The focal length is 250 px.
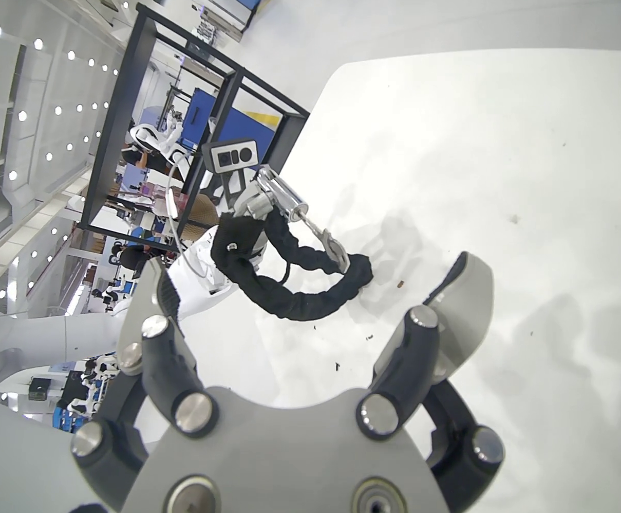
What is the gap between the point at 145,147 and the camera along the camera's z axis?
267.7cm

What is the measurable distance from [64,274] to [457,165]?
6576mm

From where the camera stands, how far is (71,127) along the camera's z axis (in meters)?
4.297

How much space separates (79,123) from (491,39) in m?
6.961

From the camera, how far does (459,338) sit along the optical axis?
0.259ft

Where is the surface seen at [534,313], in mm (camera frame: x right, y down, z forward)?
(191, 49, 205)

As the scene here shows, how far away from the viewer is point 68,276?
4437 millimetres

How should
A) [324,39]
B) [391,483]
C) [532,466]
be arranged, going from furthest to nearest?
[324,39] > [532,466] > [391,483]

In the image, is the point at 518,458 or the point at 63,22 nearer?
the point at 518,458

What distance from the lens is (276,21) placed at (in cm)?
336.5

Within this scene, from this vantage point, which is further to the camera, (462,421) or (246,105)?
(246,105)

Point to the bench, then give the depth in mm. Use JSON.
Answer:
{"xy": [491, 136], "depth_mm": 261}

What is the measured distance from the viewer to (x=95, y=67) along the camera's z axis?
4240 mm

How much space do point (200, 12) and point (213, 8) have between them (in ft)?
0.986

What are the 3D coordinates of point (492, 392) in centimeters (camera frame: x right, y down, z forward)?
(16.1, 12.0, 21.5)

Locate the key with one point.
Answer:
[332,245]

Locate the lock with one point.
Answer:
(307, 306)

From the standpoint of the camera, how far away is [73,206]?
174.28 inches

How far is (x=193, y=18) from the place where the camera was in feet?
13.889

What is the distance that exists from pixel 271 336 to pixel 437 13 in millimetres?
1711
